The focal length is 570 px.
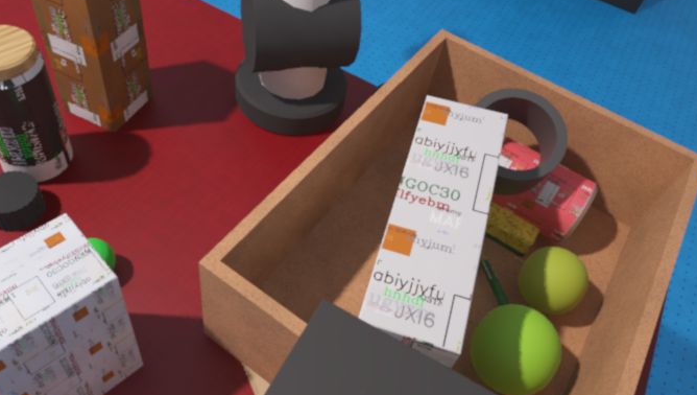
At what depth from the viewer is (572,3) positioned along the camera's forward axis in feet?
8.185

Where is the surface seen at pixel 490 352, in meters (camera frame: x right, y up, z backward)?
(0.116, -0.127, -0.476)

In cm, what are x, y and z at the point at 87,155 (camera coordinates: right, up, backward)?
(-28.8, 4.6, -61.0)

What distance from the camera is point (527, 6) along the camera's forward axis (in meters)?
2.424

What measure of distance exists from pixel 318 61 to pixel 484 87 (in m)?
0.193

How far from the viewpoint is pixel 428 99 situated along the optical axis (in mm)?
488

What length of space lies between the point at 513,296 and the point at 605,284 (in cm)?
10.6

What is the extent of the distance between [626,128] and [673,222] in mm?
119

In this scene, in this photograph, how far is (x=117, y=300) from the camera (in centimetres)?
38.6

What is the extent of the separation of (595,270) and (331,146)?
32.2 cm

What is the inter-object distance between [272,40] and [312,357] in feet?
1.379

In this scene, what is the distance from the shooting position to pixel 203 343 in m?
0.504

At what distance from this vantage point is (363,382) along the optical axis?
22.8 cm

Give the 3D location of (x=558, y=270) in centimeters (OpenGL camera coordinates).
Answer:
(19.2, -6.6, -53.3)

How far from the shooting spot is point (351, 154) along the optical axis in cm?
56.5

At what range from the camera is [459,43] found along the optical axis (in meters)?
0.637

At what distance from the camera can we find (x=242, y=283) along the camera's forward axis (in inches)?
16.16
